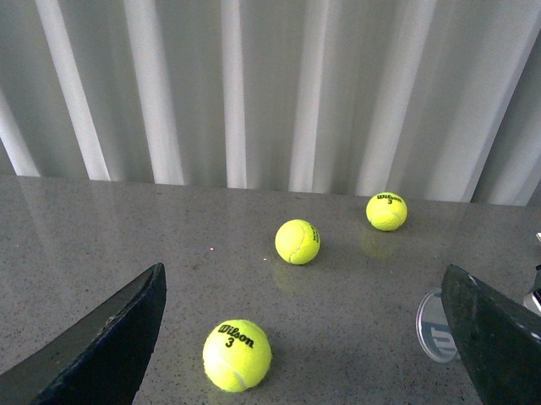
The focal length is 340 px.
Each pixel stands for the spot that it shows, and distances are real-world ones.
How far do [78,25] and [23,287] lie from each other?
16.37 inches

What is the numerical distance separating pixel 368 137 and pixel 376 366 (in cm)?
42.4

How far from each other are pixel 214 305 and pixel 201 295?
2.6 centimetres

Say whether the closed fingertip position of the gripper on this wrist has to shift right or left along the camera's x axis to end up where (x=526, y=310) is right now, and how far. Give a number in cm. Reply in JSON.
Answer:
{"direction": "right", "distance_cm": 5.1}

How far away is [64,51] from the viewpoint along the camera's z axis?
0.557m

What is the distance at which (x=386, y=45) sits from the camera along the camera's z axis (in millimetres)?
561

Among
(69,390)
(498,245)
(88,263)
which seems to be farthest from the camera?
(498,245)

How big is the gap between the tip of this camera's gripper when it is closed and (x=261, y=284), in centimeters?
38.1

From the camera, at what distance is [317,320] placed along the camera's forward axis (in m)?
0.423

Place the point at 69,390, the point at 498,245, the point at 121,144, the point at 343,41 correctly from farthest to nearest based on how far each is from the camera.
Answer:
the point at 121,144 → the point at 498,245 → the point at 343,41 → the point at 69,390

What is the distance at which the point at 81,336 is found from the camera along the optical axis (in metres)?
0.068

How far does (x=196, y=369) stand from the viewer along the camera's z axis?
35.7 centimetres

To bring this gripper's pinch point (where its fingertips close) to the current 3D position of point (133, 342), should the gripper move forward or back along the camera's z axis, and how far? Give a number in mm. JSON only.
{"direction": "back", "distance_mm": 21}

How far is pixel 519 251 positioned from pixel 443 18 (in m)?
0.410

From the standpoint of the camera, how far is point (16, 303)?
1.377ft

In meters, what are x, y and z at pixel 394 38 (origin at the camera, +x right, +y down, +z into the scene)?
(0.205, -0.279, 0.552)

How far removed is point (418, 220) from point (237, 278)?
0.379 metres

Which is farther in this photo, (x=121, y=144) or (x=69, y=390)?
(x=121, y=144)

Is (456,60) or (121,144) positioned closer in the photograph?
(456,60)

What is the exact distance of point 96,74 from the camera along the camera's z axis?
59.6cm

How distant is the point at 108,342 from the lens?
0.070 m

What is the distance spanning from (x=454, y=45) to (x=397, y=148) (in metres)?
0.190

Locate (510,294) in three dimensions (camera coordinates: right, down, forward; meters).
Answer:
(0.348, 0.126, 0.484)

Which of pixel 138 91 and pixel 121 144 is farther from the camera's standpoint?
pixel 121 144

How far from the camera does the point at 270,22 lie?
1.777 feet

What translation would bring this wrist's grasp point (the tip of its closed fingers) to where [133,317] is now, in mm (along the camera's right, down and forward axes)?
(-41, 5, -23)

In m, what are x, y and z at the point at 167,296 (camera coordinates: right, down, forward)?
(-0.135, 0.118, 0.444)
